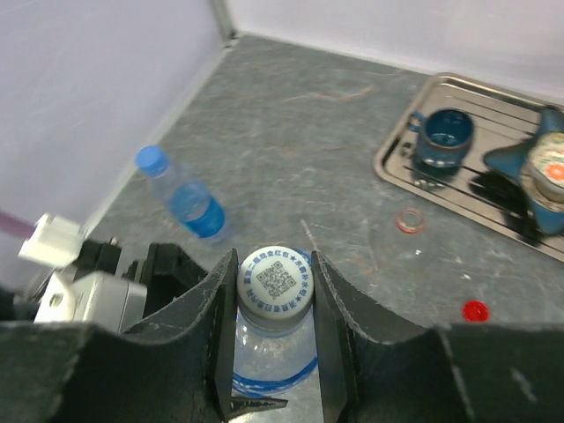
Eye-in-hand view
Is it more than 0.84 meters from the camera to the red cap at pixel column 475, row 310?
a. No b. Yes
a
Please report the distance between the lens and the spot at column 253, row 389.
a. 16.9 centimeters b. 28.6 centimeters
a
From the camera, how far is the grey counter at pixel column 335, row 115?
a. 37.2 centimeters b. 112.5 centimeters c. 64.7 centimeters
c
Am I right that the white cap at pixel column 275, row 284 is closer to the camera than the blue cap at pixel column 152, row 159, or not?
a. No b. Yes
b
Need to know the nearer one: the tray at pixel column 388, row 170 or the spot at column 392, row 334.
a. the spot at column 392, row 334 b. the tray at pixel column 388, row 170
a
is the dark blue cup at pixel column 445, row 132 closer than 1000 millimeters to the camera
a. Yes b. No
a
